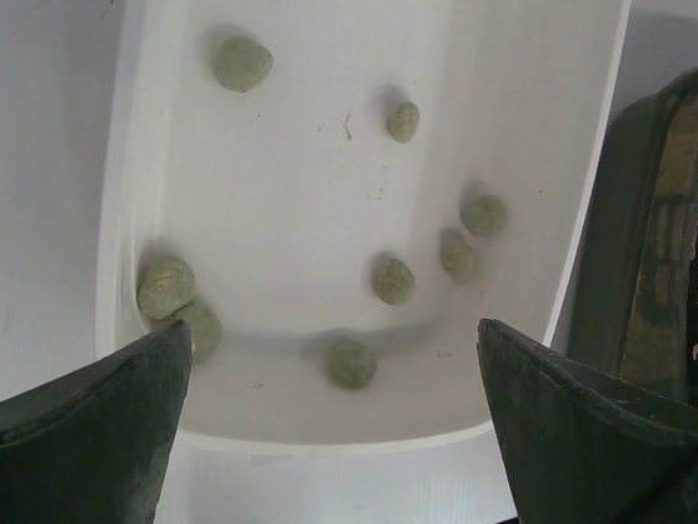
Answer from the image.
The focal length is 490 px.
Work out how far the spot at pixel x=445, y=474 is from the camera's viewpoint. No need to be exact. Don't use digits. forty-one centimetres
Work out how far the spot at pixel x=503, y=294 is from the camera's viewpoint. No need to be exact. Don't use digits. thirty-six centimetres
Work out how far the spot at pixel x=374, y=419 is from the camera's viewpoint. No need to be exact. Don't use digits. thirty-one centimetres
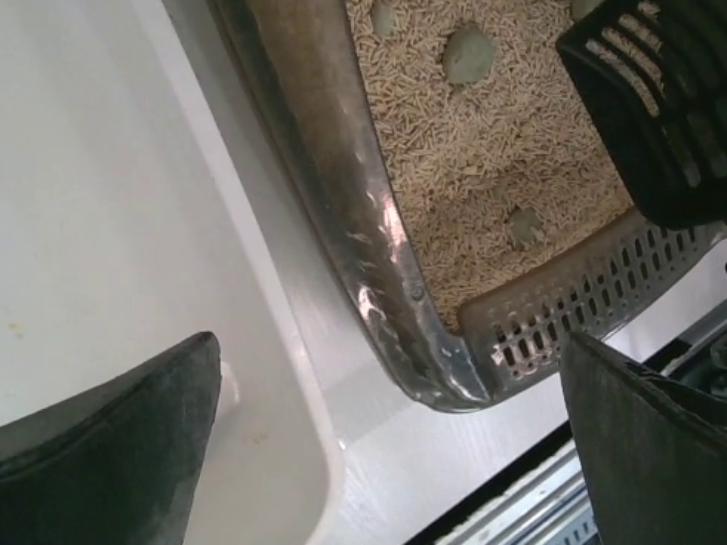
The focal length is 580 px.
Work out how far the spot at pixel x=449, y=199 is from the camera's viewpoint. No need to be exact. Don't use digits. thirty-three centimetres
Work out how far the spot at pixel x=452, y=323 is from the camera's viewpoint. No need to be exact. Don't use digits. thirty-four centimetres
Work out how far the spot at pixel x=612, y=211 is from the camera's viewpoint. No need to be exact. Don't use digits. thirty-six centimetres
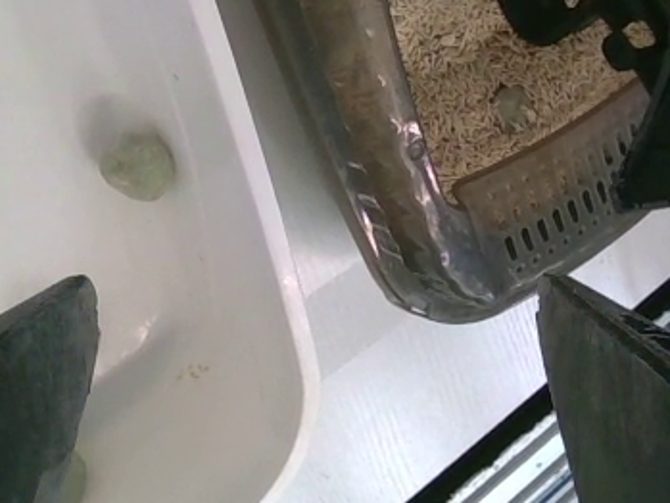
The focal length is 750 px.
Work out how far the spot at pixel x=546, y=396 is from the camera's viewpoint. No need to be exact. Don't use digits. fifty centimetres
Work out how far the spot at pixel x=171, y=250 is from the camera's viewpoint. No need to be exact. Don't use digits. thirty-two centimetres
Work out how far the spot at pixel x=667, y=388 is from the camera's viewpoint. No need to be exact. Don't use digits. nine centimetres
